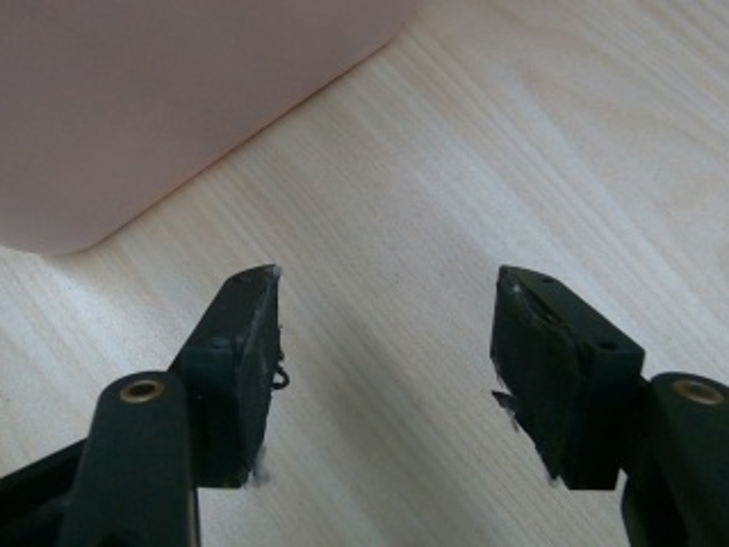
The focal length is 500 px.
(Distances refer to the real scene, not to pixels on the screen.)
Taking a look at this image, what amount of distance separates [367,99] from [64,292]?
108mm

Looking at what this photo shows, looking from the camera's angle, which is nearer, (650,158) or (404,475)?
(404,475)

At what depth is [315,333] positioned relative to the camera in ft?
0.454

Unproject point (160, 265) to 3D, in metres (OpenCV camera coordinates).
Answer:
(-0.059, -0.002, 0.141)

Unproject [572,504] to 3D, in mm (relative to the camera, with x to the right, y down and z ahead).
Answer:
(54, 60, 131)

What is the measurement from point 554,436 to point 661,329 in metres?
0.085

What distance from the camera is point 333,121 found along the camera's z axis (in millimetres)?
155

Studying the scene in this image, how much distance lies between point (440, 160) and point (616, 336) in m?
0.091

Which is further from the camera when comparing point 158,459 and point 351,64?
point 351,64

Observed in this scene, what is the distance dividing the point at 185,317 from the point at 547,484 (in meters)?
0.108

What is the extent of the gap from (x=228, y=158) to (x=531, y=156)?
0.093 metres

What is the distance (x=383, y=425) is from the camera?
13.3 centimetres

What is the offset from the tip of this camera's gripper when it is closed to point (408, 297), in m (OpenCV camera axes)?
(0.009, 0.000, 0.029)

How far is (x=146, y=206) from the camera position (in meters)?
0.140

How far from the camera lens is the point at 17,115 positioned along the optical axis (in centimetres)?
8.9

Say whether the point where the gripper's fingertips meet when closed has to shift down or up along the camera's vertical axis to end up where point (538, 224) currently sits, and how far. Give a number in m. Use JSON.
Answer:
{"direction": "up", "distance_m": 0.021}

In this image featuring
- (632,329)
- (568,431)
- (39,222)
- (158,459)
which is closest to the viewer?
(158,459)

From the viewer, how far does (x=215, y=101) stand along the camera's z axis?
0.124 metres

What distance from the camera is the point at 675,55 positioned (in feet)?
0.546

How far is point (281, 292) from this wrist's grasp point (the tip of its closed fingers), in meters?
0.039

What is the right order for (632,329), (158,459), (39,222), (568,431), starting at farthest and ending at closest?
(632,329) → (39,222) → (568,431) → (158,459)

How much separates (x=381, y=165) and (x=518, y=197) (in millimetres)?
42

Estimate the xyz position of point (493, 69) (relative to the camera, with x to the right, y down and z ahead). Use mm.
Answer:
(42, -66, 162)

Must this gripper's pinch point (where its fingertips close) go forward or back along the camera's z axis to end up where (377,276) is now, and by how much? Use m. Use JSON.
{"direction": "forward", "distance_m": 0.031}

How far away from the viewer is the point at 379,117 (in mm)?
156

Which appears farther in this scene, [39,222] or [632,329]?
[632,329]

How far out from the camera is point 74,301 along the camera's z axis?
0.450ft
